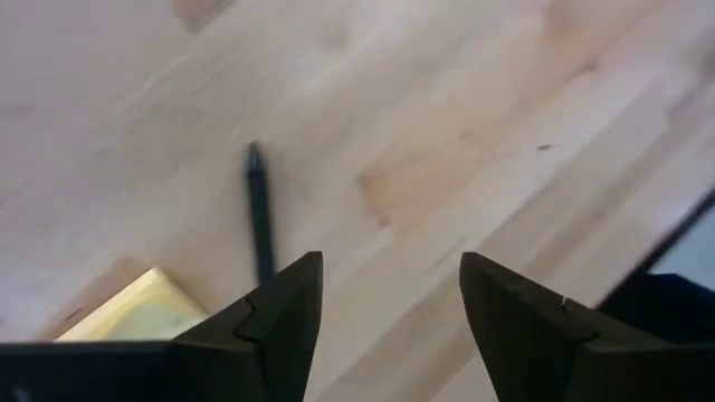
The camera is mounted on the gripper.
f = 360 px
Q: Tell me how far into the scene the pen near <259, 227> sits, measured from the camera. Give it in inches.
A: That's 6 in.
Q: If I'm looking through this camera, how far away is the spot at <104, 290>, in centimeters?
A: Estimated at 15 cm.
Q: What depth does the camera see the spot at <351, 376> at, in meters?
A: Roughly 0.21 m from the viewpoint.
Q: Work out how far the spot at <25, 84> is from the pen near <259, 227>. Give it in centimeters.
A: Close to 9 cm.
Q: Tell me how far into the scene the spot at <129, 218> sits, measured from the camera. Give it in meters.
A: 0.14 m or so.
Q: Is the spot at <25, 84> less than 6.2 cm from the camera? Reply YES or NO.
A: NO
